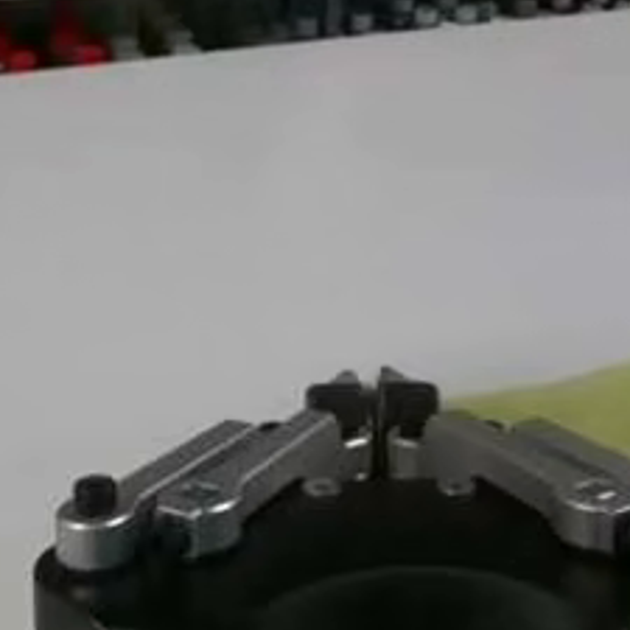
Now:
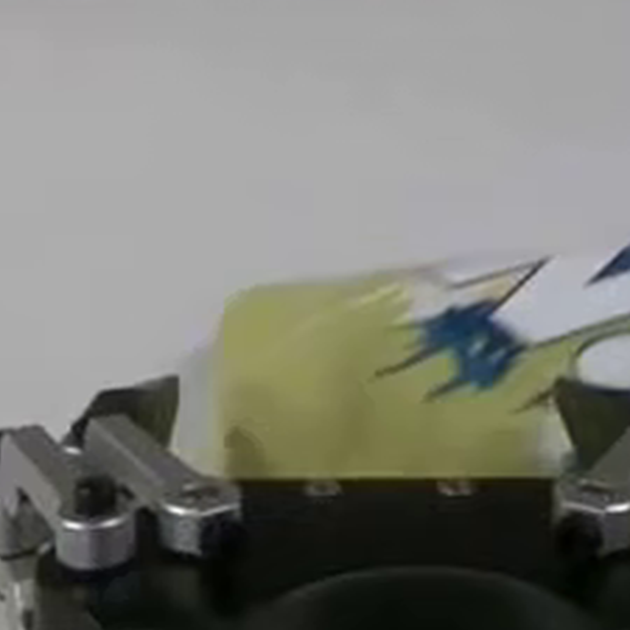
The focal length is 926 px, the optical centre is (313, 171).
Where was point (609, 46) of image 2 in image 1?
[377, 137]
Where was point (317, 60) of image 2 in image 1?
[78, 175]
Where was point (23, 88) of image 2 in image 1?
out of view
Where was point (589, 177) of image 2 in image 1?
[416, 274]
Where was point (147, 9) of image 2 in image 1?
out of view
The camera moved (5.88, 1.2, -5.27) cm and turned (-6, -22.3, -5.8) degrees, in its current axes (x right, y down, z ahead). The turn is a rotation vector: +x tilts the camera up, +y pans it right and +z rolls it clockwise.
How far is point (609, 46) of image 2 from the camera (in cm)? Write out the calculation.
In image 1: (377, 137)
Lens distortion: small
Corrected for the turn = (377, 137) rotated by (6, 22.3, 5.8) degrees = (781, 56)
Disparity in x = 781 - 609 = 172 px
Pixels from centre = 781 - 313 = 468 px
Depth = (focal length * move right - pixels from centre * move ahead) / disparity = (926 * 5.88 - 468 * (-5.27)) / 172 = (5444.88 - (-2466.36)) / 172 = 7911.24 / 172 = 46.0 cm
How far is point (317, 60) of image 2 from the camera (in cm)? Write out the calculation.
In image 1: (78, 175)
Lens distortion: small
Corrected for the turn = (78, 175) rotated by (6, 22.3, 5.8) degrees = (449, 72)
Disparity in x = 449 - 317 = 132 px
Pixels from centre = 449 - 313 = 136 px
Depth = (focal length * move right - pixels from centre * move ahead) / disparity = (926 * 5.88 - 136 * (-5.27)) / 132 = (5444.88 - (-716.72)) / 132 = 6161.6 / 132 = 46.7 cm
